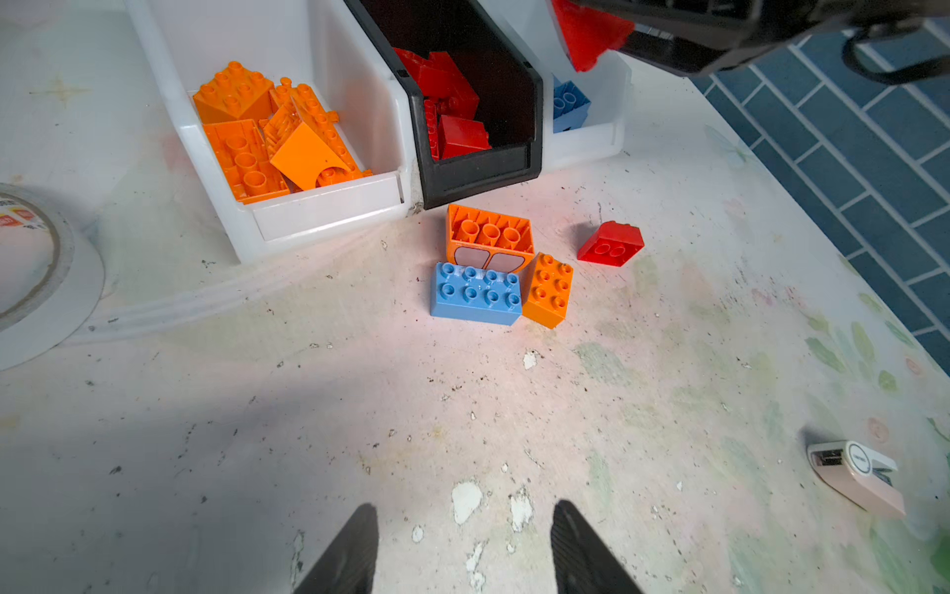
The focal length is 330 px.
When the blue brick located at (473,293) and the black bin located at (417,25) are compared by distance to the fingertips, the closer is the blue brick.
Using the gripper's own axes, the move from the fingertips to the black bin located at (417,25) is 1.7 inches to the left, 6.9 inches up and 12.8 inches forward.
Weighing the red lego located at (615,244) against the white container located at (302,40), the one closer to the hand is the red lego.
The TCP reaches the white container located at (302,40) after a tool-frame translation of 5.1 inches to the left, 6.1 inches up and 10.7 inches forward.
